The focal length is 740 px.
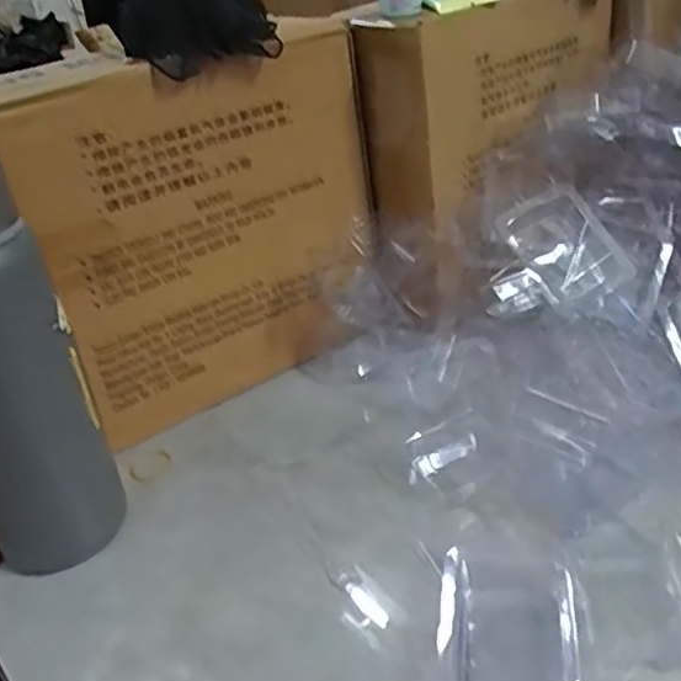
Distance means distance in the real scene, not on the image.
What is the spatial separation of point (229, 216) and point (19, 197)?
149 mm

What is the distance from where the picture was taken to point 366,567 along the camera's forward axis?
45.4 centimetres

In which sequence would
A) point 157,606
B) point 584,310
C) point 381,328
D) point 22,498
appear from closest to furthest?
1. point 157,606
2. point 22,498
3. point 584,310
4. point 381,328

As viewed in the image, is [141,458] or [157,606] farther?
[141,458]

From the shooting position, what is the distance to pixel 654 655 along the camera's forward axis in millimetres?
387

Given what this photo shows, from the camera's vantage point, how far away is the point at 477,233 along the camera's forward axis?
0.65 meters

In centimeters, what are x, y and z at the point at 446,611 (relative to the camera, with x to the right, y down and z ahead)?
(5.8, 14.6, 41.4)

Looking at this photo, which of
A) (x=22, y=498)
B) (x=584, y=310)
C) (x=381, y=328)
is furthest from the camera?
(x=381, y=328)

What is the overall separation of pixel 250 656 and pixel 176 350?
0.25 m

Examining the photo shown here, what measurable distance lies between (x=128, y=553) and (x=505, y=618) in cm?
24.3

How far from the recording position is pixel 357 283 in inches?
24.31

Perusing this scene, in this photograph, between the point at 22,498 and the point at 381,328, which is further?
the point at 381,328

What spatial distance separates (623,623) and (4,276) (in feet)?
1.25

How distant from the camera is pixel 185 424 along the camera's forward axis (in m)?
0.61

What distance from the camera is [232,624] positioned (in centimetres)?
43.2

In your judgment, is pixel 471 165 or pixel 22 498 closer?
pixel 22 498

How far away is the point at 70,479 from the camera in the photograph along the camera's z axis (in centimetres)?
51.6

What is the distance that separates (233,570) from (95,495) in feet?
0.40

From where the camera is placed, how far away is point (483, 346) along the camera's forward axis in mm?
573

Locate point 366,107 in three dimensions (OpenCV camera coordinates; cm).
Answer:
(2.1, -19.2, 60.0)

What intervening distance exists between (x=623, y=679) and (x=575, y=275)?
11.98 inches

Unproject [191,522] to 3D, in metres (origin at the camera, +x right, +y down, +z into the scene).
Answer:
(-0.100, 0.122, 0.518)

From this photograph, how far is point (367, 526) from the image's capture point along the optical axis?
1.582ft
